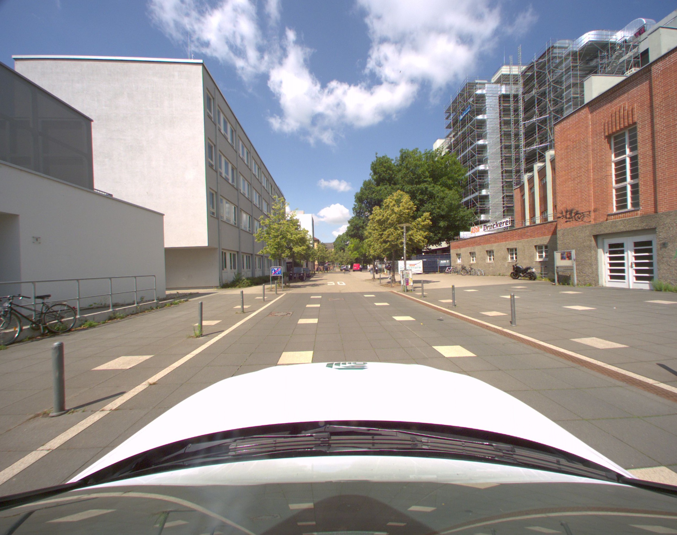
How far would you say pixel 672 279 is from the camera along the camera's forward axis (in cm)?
965

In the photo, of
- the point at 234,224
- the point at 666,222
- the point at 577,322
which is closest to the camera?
the point at 577,322

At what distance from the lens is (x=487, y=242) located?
2521cm

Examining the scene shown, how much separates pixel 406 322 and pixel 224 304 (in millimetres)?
7570

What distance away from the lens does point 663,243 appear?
32.3 feet

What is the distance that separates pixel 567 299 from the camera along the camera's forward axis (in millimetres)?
9397

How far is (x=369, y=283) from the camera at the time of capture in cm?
2283

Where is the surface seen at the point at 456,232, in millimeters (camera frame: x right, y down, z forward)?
(16384, -4766, 36685)

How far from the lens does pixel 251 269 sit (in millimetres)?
28676

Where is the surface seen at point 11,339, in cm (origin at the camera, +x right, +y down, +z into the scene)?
(-676, 149, 516)

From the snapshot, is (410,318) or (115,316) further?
(115,316)

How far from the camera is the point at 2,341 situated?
510 cm

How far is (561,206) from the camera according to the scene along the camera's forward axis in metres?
14.0

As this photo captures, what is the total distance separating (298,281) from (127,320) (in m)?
19.4

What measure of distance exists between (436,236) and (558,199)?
77.9ft

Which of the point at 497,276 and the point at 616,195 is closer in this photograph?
the point at 616,195

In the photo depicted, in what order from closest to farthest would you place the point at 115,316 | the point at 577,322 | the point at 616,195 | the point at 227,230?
the point at 577,322, the point at 115,316, the point at 616,195, the point at 227,230

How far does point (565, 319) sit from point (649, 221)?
828 cm

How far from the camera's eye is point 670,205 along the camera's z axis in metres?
9.63

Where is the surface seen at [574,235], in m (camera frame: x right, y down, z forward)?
(12.21, -1.60, 13.38)

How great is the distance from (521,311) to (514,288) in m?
6.93

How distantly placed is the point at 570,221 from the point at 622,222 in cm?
234

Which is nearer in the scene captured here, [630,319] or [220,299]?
[630,319]
